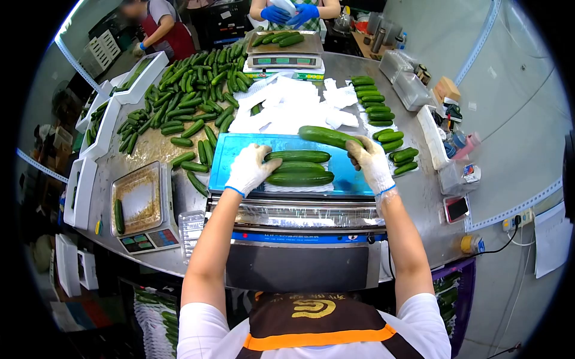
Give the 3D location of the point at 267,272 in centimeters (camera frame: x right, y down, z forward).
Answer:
(-7.6, 24.5, 43.3)

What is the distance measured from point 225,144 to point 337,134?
1.016 ft

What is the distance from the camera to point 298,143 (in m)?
0.500

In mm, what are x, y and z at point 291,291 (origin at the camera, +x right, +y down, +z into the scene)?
(-12, 300, 427)

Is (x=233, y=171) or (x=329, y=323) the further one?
(x=233, y=171)

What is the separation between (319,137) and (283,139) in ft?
0.555

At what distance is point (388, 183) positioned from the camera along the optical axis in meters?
0.338

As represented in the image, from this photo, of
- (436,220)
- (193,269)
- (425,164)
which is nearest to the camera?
(193,269)

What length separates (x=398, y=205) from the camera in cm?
33.1

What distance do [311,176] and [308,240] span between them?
0.171 metres

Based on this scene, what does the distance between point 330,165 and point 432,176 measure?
0.579m

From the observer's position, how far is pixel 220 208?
32.2 cm

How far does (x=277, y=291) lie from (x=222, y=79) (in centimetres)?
93.1

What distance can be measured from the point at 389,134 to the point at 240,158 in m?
0.575

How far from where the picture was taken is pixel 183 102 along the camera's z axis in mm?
682

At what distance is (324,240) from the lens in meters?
0.460

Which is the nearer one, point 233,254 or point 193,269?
point 193,269

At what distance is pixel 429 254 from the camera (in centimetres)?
54.3

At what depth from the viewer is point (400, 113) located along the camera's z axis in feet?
2.674

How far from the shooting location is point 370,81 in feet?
2.549

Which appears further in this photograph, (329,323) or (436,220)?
(436,220)

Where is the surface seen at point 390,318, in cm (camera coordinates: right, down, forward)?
(15.9, 23.6, 21.2)

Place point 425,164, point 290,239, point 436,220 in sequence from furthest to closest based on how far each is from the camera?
point 425,164, point 436,220, point 290,239
